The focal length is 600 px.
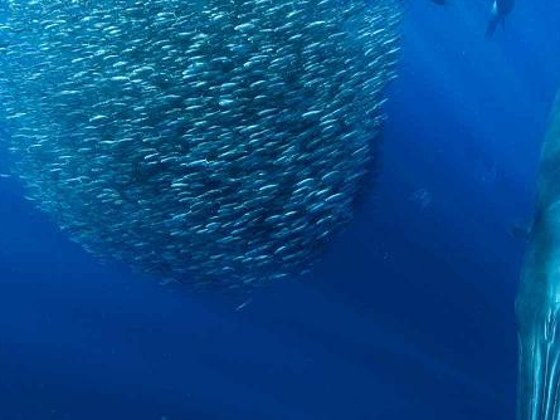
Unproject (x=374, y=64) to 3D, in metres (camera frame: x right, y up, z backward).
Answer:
(1.49, 2.29, -9.15)

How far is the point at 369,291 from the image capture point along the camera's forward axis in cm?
1574

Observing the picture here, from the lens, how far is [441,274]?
51.5 ft

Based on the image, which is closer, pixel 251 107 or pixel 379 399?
pixel 251 107

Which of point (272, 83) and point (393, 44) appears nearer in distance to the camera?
point (272, 83)

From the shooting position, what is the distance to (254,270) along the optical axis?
9.26 meters

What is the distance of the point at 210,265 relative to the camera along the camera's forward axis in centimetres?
921

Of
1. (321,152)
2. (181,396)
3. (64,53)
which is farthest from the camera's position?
(181,396)

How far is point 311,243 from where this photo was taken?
9360 millimetres

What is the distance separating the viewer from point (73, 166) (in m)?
10.2

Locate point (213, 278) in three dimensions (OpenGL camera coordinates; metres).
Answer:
(-1.07, -1.10, -10.03)

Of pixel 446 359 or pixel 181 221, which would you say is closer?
pixel 181 221

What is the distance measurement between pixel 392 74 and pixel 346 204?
7.58 feet

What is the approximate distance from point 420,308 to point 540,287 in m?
10.1

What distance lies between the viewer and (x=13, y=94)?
39.3 feet

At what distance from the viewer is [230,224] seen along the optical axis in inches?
304

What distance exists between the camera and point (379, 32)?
9063 millimetres

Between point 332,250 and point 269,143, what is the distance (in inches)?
325

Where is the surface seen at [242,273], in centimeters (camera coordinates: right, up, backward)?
(-56, -95, -932)

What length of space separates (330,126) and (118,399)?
15.7 m

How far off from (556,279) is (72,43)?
26.3 ft

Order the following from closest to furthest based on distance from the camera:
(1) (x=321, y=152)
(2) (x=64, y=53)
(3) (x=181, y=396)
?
(1) (x=321, y=152) → (2) (x=64, y=53) → (3) (x=181, y=396)

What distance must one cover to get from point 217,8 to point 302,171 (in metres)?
2.81
